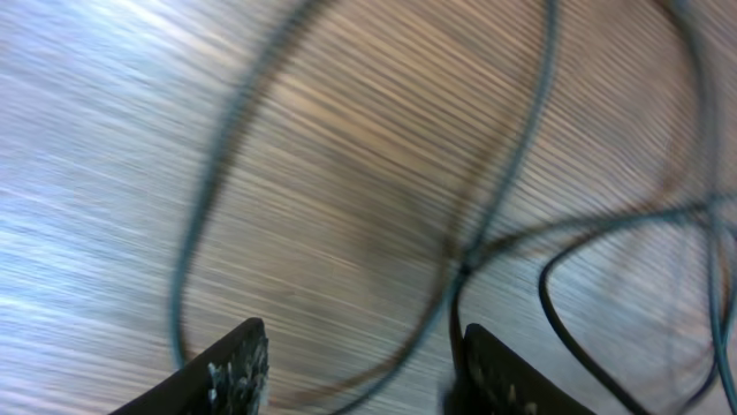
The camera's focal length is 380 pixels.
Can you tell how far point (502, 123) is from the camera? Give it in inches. ~5.3in
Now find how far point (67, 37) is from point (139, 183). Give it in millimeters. ~44mm
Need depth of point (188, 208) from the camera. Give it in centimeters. ~12.1cm
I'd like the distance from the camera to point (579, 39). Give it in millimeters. ~134mm
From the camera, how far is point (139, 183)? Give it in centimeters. ~11.6cm
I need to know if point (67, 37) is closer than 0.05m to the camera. No
